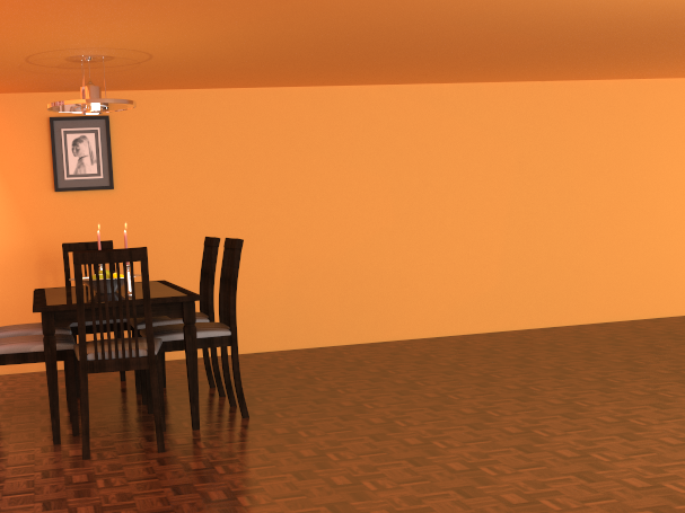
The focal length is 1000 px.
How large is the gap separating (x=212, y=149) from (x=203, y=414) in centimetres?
233

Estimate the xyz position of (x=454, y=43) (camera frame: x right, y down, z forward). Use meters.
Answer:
(0.56, -1.08, 5.17)

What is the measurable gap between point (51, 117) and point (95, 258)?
264 cm

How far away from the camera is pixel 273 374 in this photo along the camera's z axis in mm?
5580

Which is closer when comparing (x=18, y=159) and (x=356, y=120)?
(x=18, y=159)

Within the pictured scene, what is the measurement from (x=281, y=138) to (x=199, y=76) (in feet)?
2.95

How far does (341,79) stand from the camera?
6314mm

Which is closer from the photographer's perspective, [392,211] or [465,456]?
[465,456]

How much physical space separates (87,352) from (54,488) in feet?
2.04

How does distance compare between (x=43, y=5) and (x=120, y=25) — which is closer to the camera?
(x=43, y=5)

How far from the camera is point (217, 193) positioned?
6.41 meters

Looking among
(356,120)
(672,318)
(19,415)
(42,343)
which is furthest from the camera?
(672,318)

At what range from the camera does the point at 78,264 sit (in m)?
3.71

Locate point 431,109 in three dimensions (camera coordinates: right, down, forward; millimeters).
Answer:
(596, -984, 6822)

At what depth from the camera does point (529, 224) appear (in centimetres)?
706

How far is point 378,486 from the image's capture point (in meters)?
3.23

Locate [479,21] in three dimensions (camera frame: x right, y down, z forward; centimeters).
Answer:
(61, -106, 461)

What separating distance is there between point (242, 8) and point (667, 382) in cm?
265

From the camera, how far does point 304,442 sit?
390cm

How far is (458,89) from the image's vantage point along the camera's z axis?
6877 mm

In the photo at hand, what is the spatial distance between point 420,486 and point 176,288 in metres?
1.89

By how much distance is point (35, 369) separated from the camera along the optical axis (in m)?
6.10

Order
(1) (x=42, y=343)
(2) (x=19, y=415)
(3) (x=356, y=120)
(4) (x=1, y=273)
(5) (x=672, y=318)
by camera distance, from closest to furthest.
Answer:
(1) (x=42, y=343)
(2) (x=19, y=415)
(4) (x=1, y=273)
(3) (x=356, y=120)
(5) (x=672, y=318)
